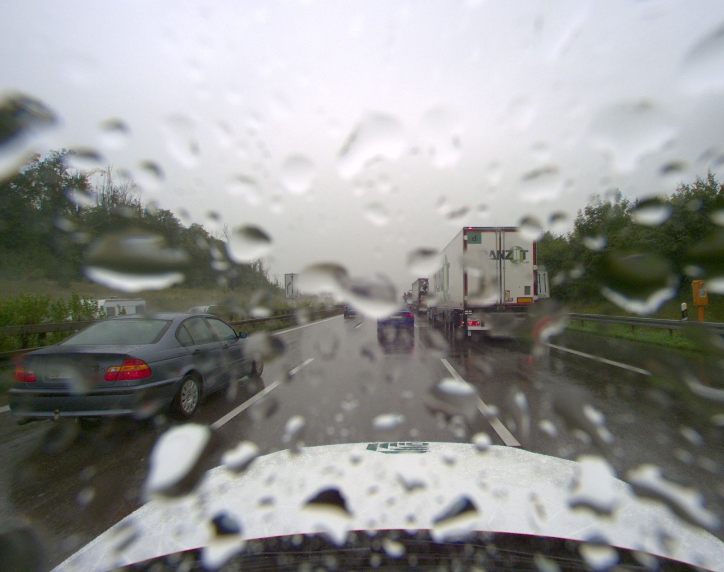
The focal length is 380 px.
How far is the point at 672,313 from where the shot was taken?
1634 centimetres

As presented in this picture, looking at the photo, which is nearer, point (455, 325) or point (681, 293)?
point (455, 325)

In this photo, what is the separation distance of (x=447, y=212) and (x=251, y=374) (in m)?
8.63

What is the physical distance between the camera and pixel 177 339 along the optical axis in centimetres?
531

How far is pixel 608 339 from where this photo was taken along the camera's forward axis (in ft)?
48.8

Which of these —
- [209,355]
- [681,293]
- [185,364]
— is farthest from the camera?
[681,293]

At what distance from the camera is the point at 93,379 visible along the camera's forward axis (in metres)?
4.16

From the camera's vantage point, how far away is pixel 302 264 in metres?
31.7

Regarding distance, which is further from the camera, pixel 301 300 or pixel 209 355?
pixel 301 300

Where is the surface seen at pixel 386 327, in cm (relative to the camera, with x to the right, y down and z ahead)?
(117, 189, 1702)

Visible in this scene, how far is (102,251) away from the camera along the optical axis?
67664 mm

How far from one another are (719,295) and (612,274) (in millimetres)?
6321

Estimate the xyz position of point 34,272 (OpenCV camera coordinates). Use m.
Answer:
(-37.50, -1.41, 47.33)

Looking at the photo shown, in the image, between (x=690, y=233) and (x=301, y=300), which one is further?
(x=301, y=300)

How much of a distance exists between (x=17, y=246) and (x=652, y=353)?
9833 cm

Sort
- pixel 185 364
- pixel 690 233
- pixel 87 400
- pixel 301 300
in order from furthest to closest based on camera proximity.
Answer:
pixel 301 300, pixel 690 233, pixel 185 364, pixel 87 400

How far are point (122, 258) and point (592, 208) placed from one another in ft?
286

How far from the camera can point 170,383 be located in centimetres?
461

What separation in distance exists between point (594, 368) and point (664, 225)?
1002 centimetres

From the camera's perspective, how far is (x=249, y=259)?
1219 inches

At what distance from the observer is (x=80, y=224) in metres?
67.0

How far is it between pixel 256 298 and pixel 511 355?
803 inches

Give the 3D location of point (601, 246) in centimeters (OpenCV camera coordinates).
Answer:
(1538, -253, 2329)
